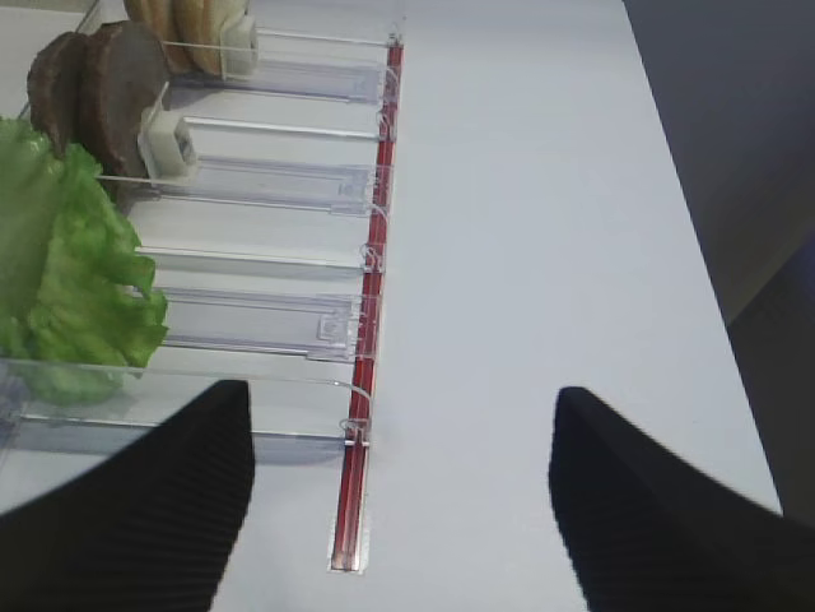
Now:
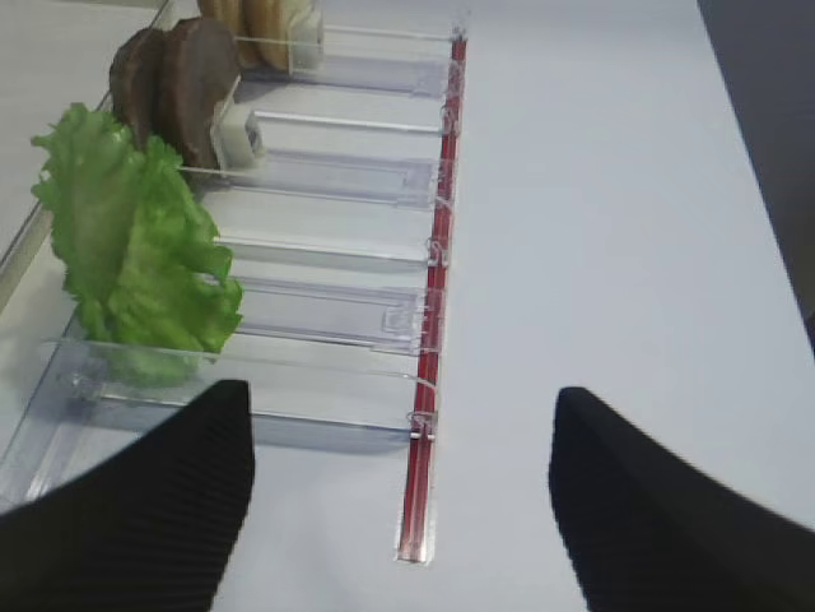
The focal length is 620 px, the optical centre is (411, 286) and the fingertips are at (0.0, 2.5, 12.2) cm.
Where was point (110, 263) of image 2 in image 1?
[28, 277]
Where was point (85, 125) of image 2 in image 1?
[3, 134]
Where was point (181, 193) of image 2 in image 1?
[101, 202]
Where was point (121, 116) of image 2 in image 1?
[40, 124]
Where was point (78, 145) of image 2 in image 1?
out of view
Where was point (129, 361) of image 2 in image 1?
[50, 379]
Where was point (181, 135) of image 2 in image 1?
[106, 143]
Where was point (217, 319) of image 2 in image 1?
[141, 332]
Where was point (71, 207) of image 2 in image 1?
out of view
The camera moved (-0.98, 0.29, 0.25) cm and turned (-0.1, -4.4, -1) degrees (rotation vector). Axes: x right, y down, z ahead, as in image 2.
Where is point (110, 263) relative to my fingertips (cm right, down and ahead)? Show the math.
In image 1: (28, 277)
Lens distortion: small
With the camera's turn undone = (28, 277) rotated by (0.1, 4.4, 1) degrees = (91, 270)
Disparity in x = 91 − 110 = -19 px
Pixels from centre = 91 − 411 = -320 px
Depth = (focal length × move right − pixels from centre × move ahead) ÷ disparity = (620 × (-0.98) − (-320) × 0.25) ÷ (-19) = (-607.6 − (-80)) ÷ (-19) = -527.6 ÷ (-19) = 27.8 cm
Right of the camera = (x − centre x) × depth ÷ focal length = (110 − 411) × 27.8 ÷ 620 = -13.5 cm
Down from the camera = (y − centre y) × depth ÷ focal length = (263 − 286) × 27.8 ÷ 620 = -1.0 cm
Offset = (right, down, depth) − fingertips = (-13.5, -1.0, 27.8) − (0.0, 2.5, 12.2) = (-13.5, -3.5, 15.6) cm
Between the fingers? no
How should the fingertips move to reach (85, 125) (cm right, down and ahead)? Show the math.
In image 1: (3, 134)
Lens distortion: small, but the point shifts too little to triangulate reliably
Depth by eye ≈ 26.6 cm
Right of the camera ≈ -13.8 cm
Down from the camera ≈ -6.8 cm
Offset = (right, down, depth) − fingertips = (-13.8, -6.8, 26.6) − (0.0, 2.5, 12.2) = (-13.8, -9.3, 14.4) cm
Between the fingers? no
